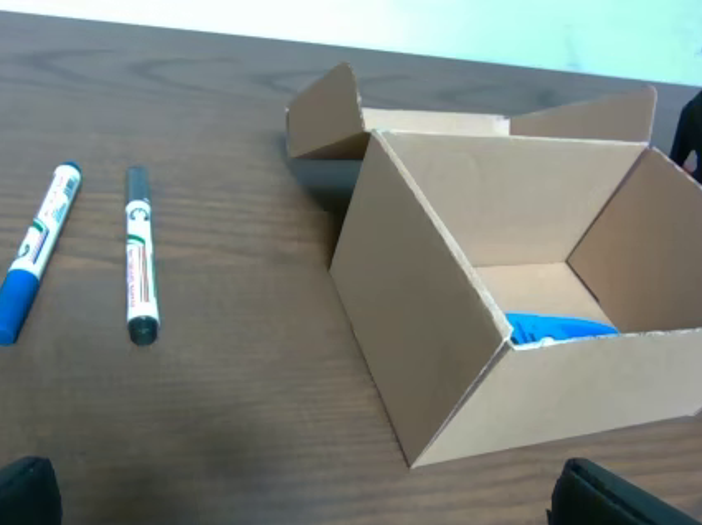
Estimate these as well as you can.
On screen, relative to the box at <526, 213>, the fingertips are lower.
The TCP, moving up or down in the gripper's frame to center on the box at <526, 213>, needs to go 3.4 centimetres down.
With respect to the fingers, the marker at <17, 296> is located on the left.
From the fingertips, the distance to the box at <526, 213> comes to 31.3 centimetres.
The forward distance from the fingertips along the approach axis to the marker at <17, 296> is 16.5 centimetres.
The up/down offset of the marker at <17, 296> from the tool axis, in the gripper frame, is 4.2 centimetres down.
